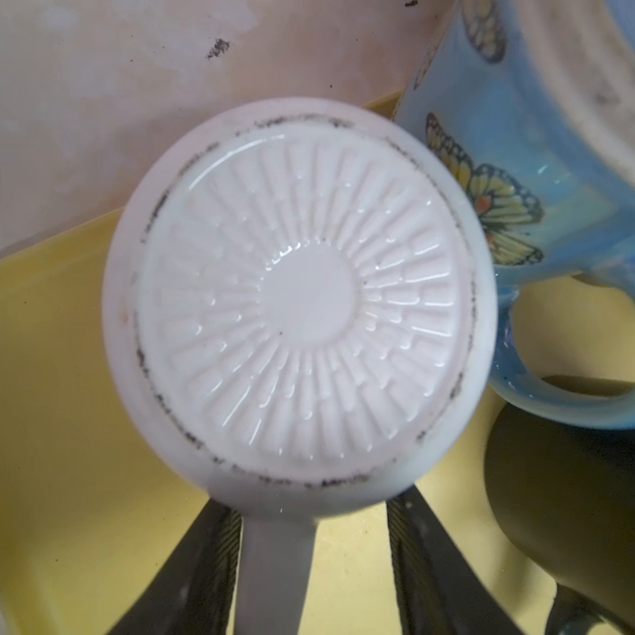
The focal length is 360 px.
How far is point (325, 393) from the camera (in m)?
0.075
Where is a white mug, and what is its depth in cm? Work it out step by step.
Pixel: (301, 292)
Edges: (206, 122), (392, 495)
Size in pixels = √((392 - 206)² + (495 - 122)²) = 417 px
True size ≈ 8.6 cm
Distance from the camera = focal length × true size / size in pixels = 360 × 8.6 / 417 = 7.4 cm
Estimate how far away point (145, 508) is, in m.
0.149
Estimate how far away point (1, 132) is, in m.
0.159
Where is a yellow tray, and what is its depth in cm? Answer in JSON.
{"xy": [82, 512], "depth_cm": 14.6}
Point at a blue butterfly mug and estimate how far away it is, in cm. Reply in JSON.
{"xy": [618, 122], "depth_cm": 5.9}
